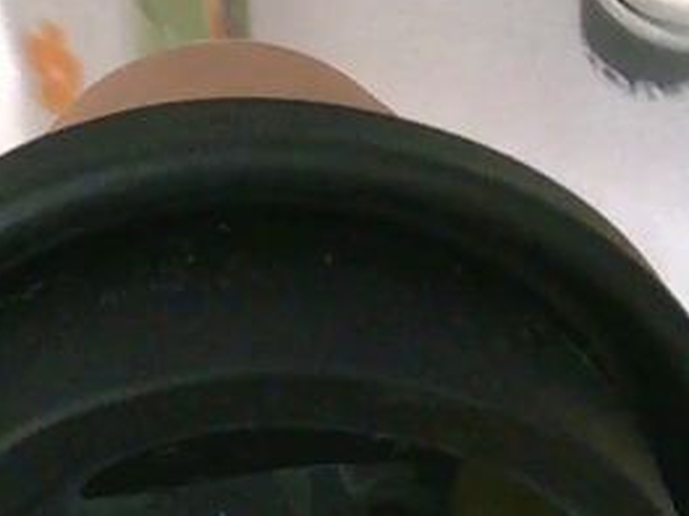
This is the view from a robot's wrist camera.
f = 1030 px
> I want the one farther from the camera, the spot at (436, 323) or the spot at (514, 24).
The spot at (514, 24).
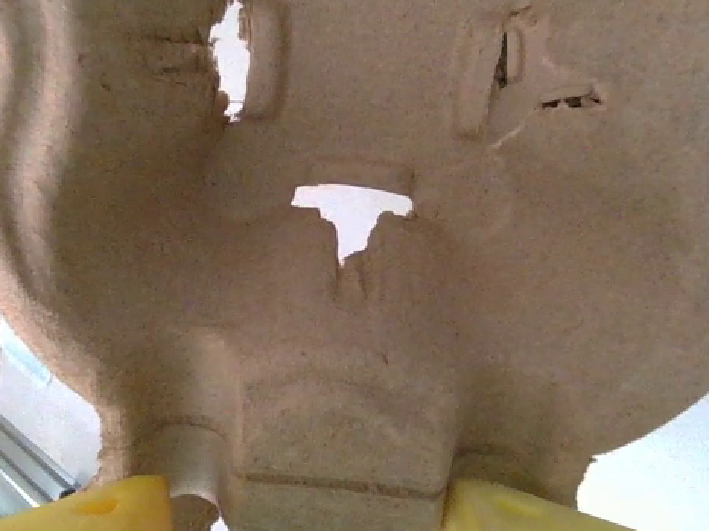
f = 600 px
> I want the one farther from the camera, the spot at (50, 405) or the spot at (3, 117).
The spot at (50, 405).
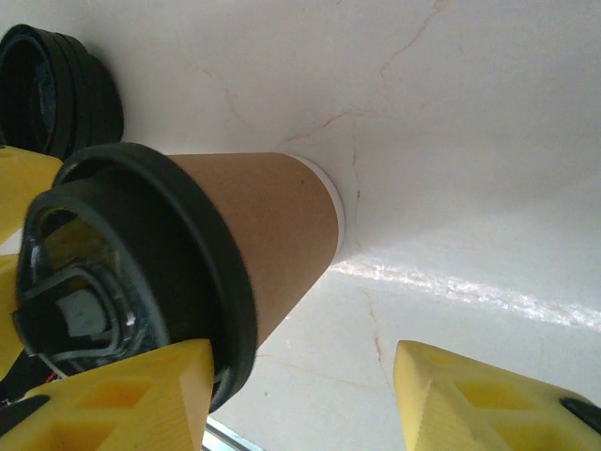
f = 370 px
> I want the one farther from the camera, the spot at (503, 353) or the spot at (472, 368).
The spot at (503, 353).
